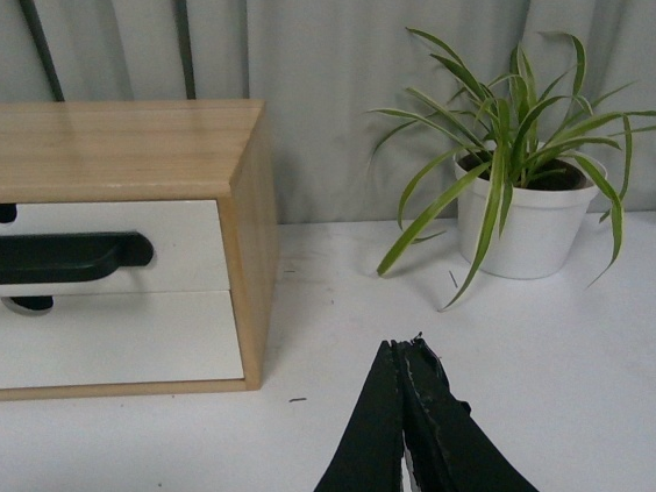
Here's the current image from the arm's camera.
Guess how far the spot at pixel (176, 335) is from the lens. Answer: Around 39.2 centimeters.
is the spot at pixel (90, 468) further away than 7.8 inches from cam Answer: Yes
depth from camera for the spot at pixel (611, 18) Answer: Depth: 55.6 centimeters.
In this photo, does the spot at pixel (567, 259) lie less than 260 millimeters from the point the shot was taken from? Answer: No
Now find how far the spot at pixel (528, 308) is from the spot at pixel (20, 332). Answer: roughly 50.5 centimeters
